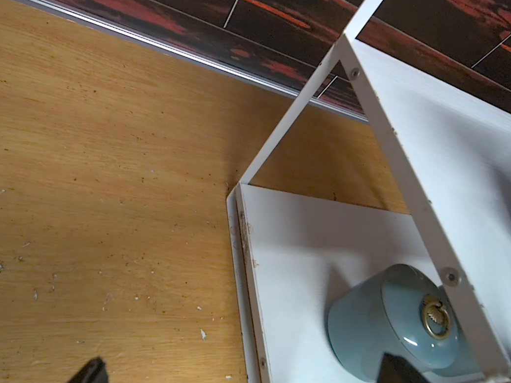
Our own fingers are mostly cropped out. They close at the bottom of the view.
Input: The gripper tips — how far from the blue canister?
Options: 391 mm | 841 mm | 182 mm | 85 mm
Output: 182 mm
